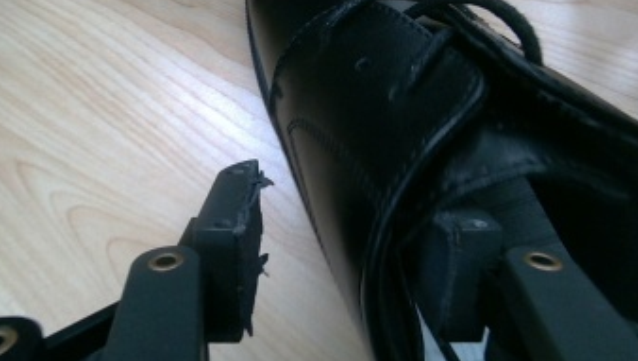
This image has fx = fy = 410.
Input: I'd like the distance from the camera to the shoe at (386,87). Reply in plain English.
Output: Maybe 9.2 centimeters.
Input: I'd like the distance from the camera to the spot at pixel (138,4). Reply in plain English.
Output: Maybe 23.8 centimeters.
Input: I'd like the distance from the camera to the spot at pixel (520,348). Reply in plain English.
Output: Maybe 6.6 centimeters.
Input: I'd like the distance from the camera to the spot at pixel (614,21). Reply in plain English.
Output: Maybe 19.9 centimeters.
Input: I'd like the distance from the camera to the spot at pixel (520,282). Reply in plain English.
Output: Maybe 6.7 centimeters.
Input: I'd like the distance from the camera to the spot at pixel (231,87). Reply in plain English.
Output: Maybe 20.9 centimeters.
